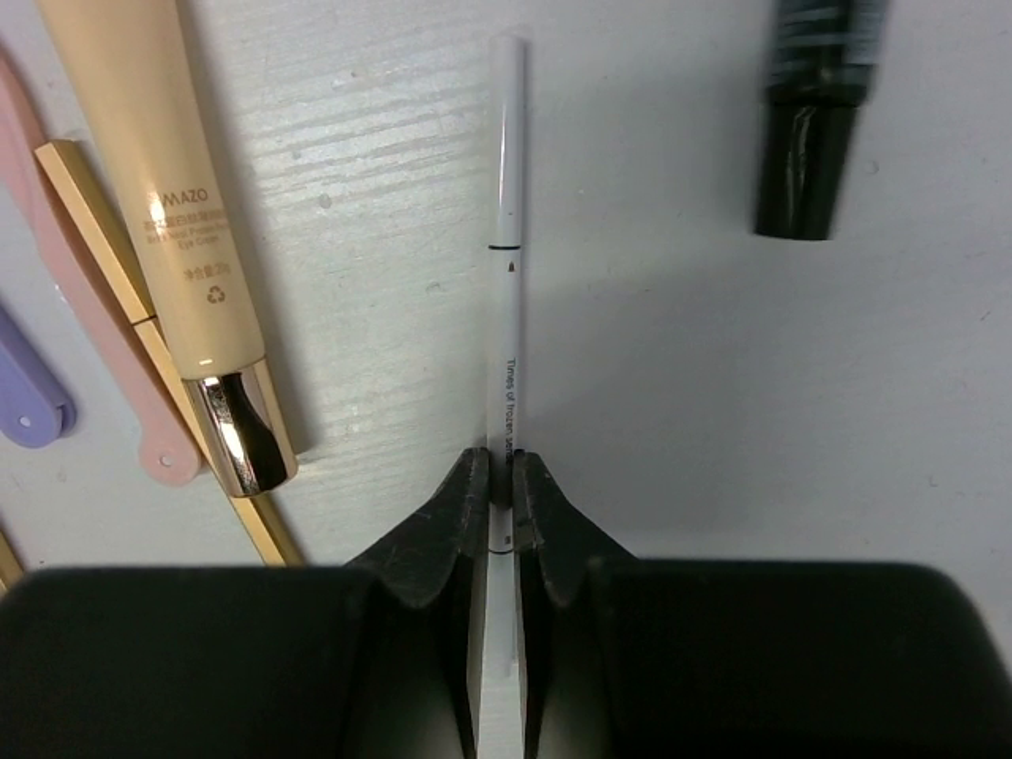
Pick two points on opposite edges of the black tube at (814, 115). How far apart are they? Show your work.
Actual span ≈ 1.5 cm
Endpoints: (769, 109), (855, 122)
Span in pixels = √((855 - 769)² + (122 - 109)²) = 87 px
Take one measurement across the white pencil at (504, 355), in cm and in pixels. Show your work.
Actual span ≈ 11.5 cm
Endpoints: (503, 551), (508, 35)
Span in pixels = √((508 - 503)² + (551 - 35)²) = 516 px
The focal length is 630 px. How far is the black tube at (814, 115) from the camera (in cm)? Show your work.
Depth = focal length × actual span / span in pixels = 630 × 1.5 / 87 = 10.9 cm
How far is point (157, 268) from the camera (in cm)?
12.1
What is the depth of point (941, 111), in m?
0.122
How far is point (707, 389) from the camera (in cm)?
14.2
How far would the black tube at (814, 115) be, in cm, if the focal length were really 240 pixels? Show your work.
Depth = focal length × actual span / span in pixels = 240 × 1.5 / 87 = 4.1 cm
